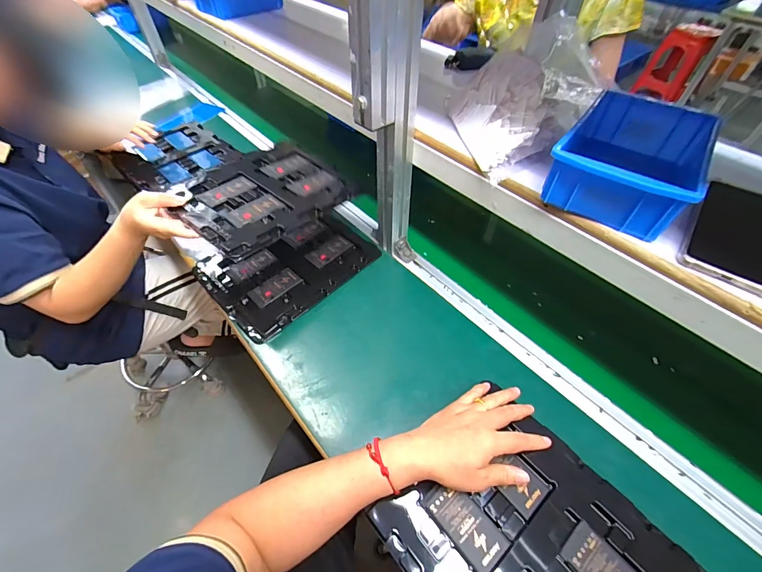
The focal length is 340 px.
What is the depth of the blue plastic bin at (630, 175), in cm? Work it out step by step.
Endpoints: (551, 149), (707, 189)
Physical size: about 18.3 cm
Size in the image = sqrt((707 - 551)^2 + (189 - 149)^2) = 161 px
Distance = focal length * physical size / size in the image = 340 * 18.3 / 161 = 38.6 cm
